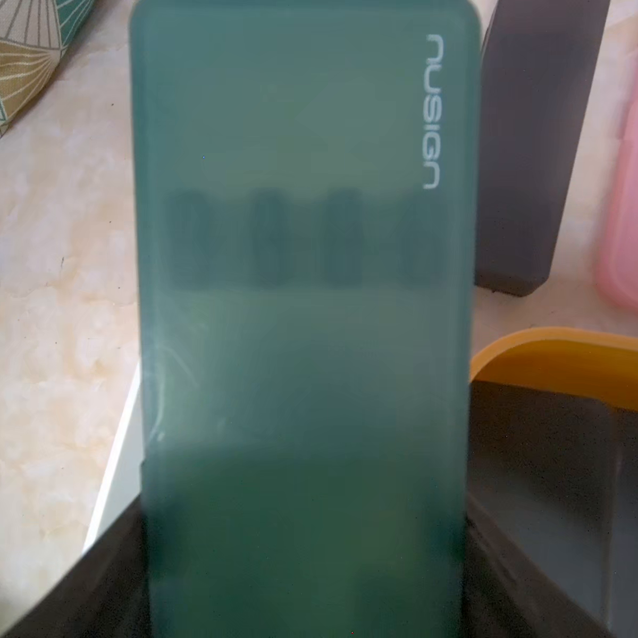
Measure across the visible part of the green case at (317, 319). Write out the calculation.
Actual size: about 7.4 cm
Endpoints: (141, 319), (469, 319)
Size in the image = 469 - 141 = 328 px
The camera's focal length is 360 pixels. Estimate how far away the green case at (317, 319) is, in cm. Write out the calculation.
Depth = focal length * actual size / size in the image = 360 * 7.4 / 328 = 8.1 cm
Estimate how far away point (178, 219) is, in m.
0.08
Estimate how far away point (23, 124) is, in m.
0.36
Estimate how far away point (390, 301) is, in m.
0.08
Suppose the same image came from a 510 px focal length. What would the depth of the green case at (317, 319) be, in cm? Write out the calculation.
Depth = focal length * actual size / size in the image = 510 * 7.4 / 328 = 11.5 cm
